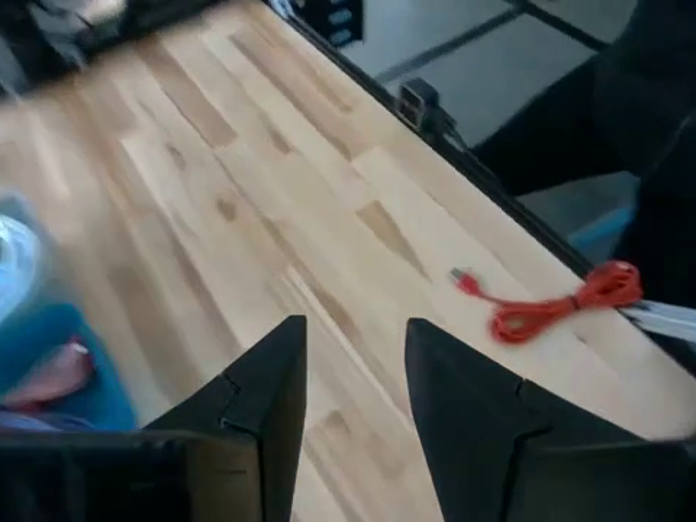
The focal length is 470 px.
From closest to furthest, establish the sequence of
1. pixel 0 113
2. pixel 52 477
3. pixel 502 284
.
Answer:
pixel 52 477 → pixel 502 284 → pixel 0 113

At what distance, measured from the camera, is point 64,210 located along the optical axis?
565mm

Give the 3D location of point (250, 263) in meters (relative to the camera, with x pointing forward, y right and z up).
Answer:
(0.517, -0.109, -0.002)

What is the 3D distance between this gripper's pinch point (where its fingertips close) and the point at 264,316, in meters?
0.383

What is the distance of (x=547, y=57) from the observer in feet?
7.137

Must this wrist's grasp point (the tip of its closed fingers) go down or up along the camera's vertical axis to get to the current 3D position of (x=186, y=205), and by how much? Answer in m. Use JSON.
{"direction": "up", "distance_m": 0.088}

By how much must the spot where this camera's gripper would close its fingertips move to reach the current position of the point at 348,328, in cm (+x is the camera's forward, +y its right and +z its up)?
(36.1, -0.3, -4.7)

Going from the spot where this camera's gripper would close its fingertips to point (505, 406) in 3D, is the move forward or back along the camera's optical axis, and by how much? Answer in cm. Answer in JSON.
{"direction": "back", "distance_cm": 4.3}

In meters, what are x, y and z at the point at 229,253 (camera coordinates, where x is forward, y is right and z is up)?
(0.525, -0.134, 0.009)

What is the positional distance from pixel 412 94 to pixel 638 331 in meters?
0.352

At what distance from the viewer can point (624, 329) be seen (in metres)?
0.462

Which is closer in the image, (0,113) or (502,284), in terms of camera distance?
(502,284)

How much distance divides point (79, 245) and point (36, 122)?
264 mm

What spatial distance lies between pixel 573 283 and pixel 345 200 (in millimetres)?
261

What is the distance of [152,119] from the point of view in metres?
0.654

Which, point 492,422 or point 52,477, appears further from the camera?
point 492,422

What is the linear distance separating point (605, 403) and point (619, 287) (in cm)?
11.4

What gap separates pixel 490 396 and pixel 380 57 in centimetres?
237.5

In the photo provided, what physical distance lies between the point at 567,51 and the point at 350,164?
81.29 inches

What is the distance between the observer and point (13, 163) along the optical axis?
0.615 m

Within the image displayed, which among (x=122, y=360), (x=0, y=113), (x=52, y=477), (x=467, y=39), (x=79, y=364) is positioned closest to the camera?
(x=52, y=477)

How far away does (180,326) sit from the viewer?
47.5 cm

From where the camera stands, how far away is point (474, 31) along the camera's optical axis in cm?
231.1

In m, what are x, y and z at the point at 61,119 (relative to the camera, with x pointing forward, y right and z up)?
(0.662, -0.421, 0.208)

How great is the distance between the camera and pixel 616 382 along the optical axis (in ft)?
1.432

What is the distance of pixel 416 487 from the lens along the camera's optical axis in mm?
391

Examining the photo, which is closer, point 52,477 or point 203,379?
point 52,477
